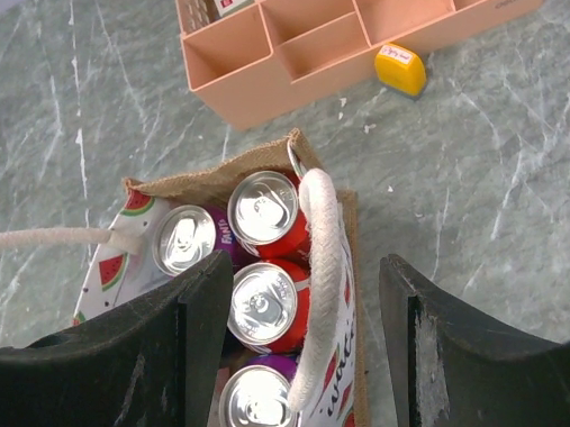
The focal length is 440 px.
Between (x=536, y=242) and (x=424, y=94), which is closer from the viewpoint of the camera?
(x=536, y=242)

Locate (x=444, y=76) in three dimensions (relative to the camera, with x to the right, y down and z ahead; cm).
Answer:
(15.2, -13.0, 40.7)

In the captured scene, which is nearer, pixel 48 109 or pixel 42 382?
pixel 42 382

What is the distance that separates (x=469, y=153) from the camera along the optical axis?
380 mm

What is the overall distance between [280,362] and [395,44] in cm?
29.2

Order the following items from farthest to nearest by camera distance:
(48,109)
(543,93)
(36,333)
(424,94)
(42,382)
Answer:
(48,109) > (36,333) > (424,94) > (543,93) > (42,382)

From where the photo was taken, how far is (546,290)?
329 mm

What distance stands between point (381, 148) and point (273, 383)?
237 millimetres

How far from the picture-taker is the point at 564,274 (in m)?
0.327

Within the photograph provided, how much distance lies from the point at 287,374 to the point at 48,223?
404 millimetres

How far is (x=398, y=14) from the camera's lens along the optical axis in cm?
41.7

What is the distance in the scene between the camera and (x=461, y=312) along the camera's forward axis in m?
0.088

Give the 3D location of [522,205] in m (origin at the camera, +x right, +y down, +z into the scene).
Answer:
(0.198, -0.007, 0.352)

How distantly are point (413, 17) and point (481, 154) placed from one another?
15.0 cm

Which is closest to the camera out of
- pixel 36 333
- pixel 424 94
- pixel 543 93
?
pixel 543 93

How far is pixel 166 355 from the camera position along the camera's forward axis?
9.4cm

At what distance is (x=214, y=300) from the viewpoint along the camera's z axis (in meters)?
0.127

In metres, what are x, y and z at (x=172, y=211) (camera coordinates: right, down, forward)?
(-0.084, -0.001, 0.340)

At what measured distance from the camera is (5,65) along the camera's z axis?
0.669 metres

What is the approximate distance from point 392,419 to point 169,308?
31.2 centimetres

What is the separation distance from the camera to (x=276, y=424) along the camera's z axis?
0.269 metres

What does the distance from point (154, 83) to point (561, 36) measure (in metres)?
0.441

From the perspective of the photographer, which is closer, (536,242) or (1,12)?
(536,242)
